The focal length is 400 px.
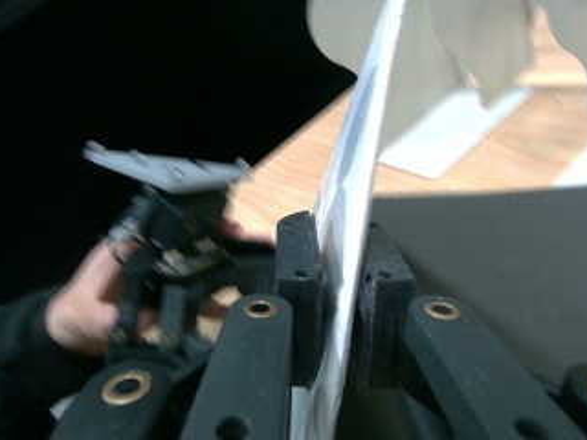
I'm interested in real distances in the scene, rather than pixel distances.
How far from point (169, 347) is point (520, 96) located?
36.3 centimetres

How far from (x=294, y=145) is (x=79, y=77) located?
58.5cm

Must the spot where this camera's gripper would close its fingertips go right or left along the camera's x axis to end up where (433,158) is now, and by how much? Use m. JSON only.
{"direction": "right", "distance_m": 0.120}

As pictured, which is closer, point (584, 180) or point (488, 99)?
point (584, 180)

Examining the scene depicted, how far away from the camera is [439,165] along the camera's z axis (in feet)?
1.16

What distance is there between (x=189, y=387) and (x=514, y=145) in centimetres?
33.5

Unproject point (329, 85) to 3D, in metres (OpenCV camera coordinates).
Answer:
(0.098, -0.370, 1.094)

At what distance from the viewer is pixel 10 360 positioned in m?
0.30

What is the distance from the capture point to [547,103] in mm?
338

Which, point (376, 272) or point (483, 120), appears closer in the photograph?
point (376, 272)

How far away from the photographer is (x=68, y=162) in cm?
90.3

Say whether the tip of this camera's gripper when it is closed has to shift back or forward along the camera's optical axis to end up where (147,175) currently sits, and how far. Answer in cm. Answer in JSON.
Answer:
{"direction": "forward", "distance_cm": 10.5}

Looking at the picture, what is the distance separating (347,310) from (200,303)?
16.1 cm

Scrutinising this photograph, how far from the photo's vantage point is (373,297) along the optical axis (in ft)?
0.25

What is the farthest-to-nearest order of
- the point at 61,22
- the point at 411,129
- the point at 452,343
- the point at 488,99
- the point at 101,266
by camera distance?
the point at 61,22 → the point at 411,129 → the point at 488,99 → the point at 101,266 → the point at 452,343

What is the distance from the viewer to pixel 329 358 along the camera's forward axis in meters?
0.08

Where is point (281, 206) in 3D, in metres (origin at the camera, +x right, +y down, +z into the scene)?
(-0.014, -0.016, 0.455)

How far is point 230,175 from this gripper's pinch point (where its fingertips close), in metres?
0.14

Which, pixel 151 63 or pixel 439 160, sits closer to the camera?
pixel 439 160

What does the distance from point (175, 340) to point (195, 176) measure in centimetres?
8.9

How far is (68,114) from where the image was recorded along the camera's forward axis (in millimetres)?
870

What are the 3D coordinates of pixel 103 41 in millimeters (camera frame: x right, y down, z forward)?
(-409, -386, 851)

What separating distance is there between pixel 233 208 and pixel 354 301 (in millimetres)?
453

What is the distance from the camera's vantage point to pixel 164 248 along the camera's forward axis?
0.23m

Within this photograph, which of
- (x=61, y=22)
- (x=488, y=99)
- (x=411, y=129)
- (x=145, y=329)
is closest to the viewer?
(x=145, y=329)

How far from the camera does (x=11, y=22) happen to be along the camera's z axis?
78.9 cm

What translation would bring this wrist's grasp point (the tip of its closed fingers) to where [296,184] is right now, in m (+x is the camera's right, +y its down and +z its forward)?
(-0.005, -0.049, 0.365)
